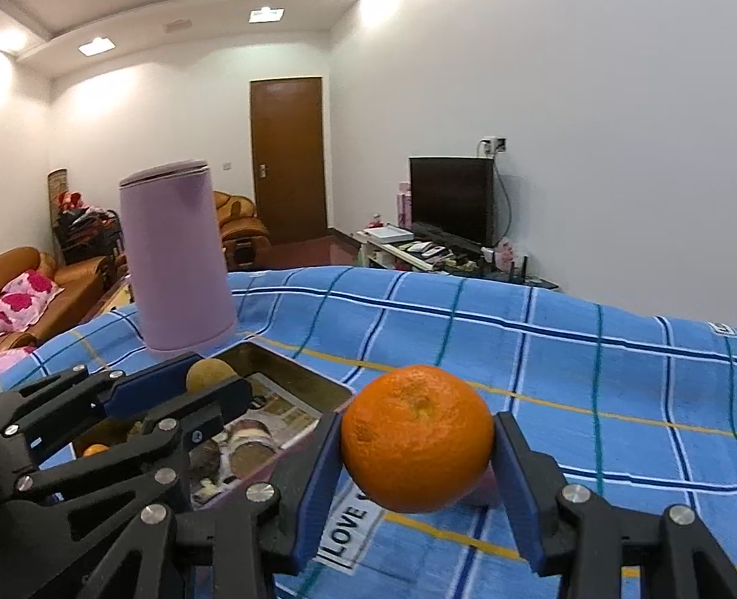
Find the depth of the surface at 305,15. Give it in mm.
About 3323mm
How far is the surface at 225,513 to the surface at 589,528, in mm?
About 76mm
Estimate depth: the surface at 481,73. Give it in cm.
About 169.4cm
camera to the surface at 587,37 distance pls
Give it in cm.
About 103.8cm
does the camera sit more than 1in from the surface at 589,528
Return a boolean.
True
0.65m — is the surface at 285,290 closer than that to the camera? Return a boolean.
True
